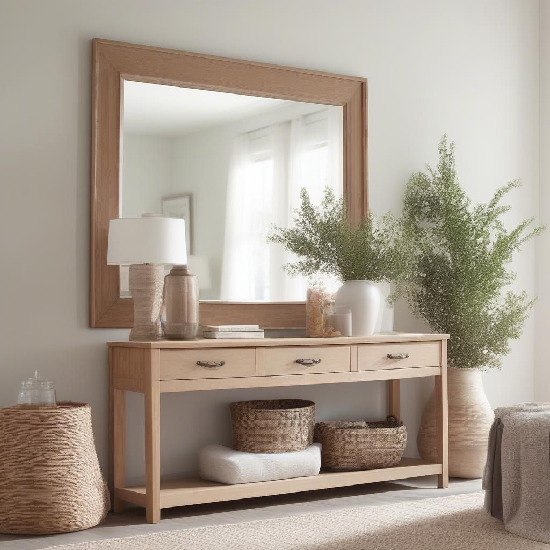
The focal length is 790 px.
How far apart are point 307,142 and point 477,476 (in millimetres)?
1747

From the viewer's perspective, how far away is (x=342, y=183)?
12.3ft

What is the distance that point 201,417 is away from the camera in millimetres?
3348

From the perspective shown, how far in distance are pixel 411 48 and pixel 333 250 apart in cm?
128

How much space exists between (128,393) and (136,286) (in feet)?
1.57

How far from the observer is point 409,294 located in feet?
12.8

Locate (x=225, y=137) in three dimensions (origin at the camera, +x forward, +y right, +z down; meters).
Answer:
(3.46, -0.21, -0.60)

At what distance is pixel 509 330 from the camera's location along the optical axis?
12.6 ft

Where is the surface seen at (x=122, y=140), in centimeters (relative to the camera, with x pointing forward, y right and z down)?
(321, -62, -55)

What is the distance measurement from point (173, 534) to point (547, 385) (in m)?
2.59

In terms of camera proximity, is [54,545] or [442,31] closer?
[54,545]

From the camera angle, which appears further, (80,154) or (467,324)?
(467,324)

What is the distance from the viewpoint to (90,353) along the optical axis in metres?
3.13

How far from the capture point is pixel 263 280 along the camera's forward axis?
11.5 ft

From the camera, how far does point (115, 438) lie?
3.07 m

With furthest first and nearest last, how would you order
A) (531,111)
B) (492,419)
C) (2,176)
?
(531,111)
(492,419)
(2,176)

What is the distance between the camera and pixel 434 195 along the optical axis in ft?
12.8

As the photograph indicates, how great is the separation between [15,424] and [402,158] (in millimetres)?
2275

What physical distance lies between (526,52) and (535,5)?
0.31 metres

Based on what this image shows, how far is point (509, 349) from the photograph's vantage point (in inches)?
155

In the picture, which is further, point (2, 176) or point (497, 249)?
point (497, 249)

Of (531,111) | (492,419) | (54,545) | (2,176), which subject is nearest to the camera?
(54,545)

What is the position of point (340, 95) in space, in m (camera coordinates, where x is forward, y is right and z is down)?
(3.77, 0.31, -0.85)
